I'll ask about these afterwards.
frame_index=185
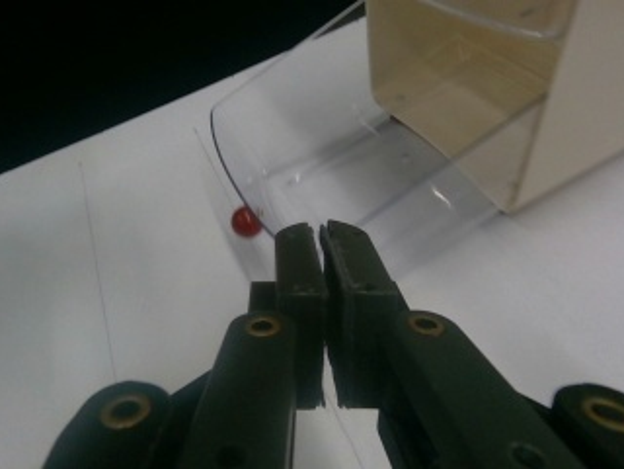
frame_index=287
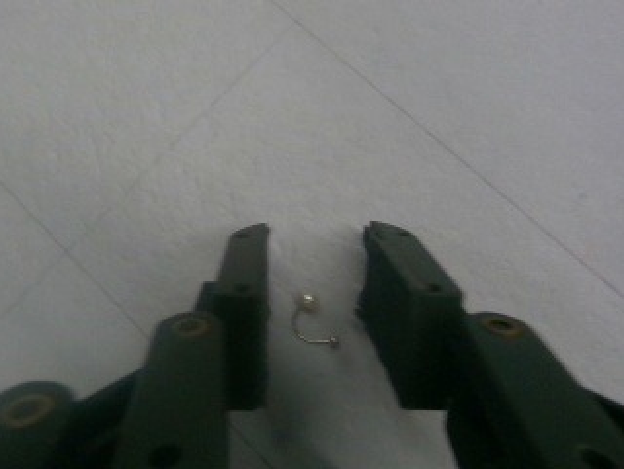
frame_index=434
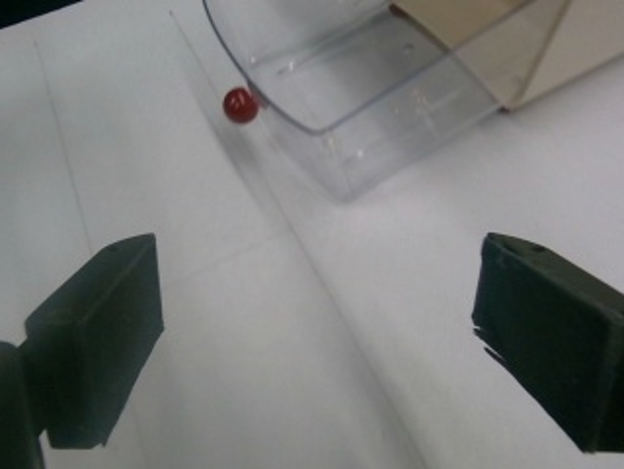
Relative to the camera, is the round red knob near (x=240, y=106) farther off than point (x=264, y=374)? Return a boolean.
true
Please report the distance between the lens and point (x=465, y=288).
18.2 centimetres
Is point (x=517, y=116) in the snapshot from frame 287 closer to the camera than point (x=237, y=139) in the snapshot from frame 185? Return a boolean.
true
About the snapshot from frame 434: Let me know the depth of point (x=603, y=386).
6.9 centimetres
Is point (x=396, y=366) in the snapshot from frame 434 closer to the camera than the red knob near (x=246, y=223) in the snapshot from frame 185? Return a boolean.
true
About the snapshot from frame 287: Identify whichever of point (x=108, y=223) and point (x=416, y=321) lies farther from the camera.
point (x=108, y=223)
